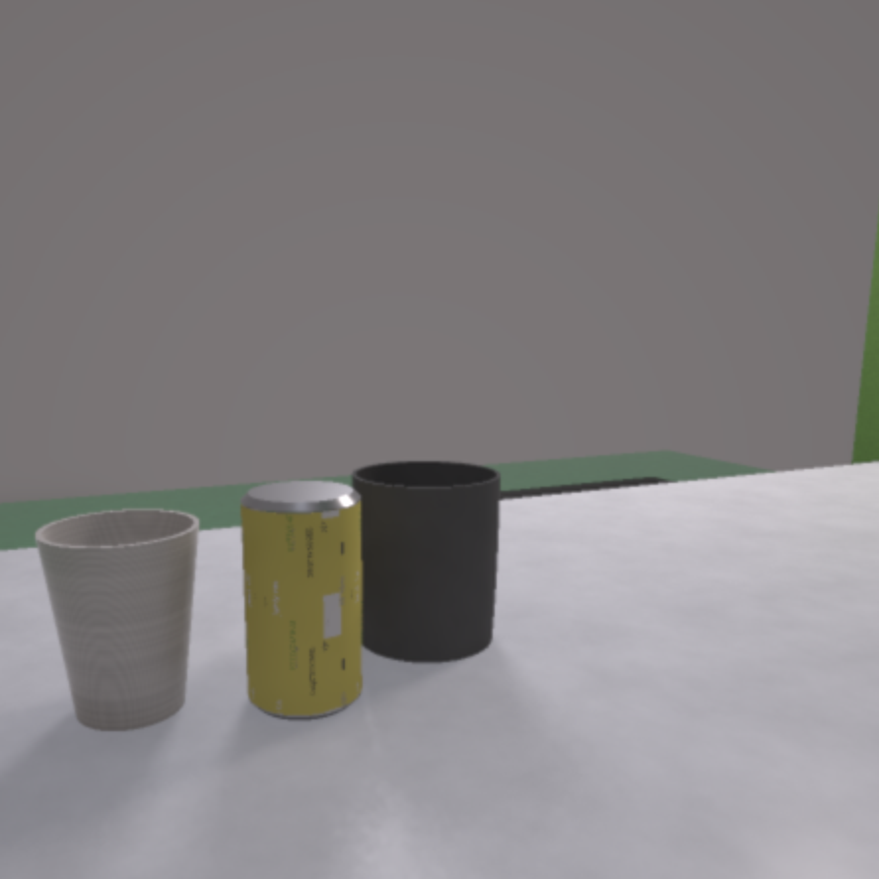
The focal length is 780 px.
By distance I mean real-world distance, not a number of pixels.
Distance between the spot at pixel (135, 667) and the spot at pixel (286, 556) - 9.8 cm
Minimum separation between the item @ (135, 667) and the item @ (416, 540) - 8.3 cm
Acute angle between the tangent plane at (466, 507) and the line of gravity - 0°
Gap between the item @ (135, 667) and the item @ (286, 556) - 2.3 cm
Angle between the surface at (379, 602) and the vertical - 2°
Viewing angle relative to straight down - 82°
